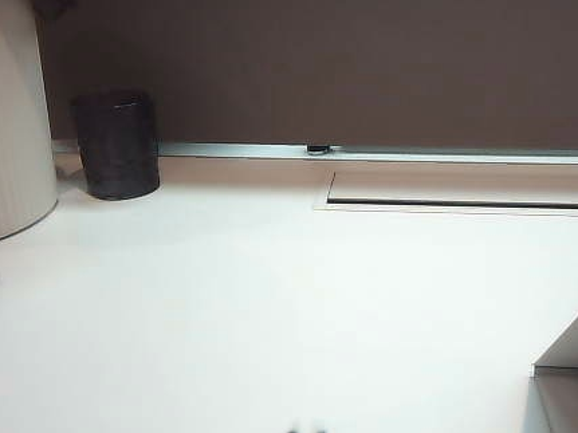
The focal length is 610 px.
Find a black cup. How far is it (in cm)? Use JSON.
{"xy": [117, 132], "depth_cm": 61.8}
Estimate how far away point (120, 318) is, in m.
0.444
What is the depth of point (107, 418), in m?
0.350
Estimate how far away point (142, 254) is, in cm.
53.2
